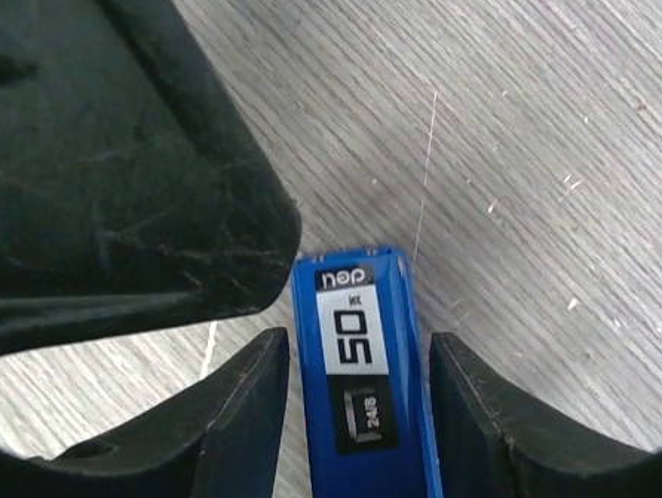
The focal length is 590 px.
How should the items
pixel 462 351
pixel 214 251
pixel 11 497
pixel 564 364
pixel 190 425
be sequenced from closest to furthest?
pixel 11 497 < pixel 214 251 < pixel 190 425 < pixel 462 351 < pixel 564 364

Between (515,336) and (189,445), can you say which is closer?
(189,445)

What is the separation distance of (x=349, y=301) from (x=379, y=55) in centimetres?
7.6

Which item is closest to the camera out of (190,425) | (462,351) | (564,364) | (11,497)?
(11,497)

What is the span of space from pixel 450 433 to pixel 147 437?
5.4 centimetres

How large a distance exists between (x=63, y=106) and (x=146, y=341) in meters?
0.130

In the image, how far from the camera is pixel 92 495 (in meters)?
0.045

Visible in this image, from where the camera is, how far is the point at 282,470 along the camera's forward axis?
161mm

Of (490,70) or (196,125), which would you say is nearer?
(196,125)

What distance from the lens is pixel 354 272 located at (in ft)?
0.420

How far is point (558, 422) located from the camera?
0.273 feet

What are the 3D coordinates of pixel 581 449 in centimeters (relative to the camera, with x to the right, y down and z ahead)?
(3.1, 2.5, 7.0)

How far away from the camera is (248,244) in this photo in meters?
0.063

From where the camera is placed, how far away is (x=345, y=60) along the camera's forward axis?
0.540 feet

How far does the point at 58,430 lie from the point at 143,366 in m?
0.031

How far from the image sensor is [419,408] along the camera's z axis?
0.393 feet

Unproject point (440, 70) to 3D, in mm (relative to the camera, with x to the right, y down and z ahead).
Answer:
(30, -49, 162)

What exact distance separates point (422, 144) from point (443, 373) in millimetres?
71

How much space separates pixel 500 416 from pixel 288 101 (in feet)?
0.361

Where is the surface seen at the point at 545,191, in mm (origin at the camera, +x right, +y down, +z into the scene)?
(59, -16, 158)

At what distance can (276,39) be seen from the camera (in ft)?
0.547

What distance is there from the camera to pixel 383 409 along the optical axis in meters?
0.118

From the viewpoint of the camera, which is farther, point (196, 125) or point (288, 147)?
point (288, 147)
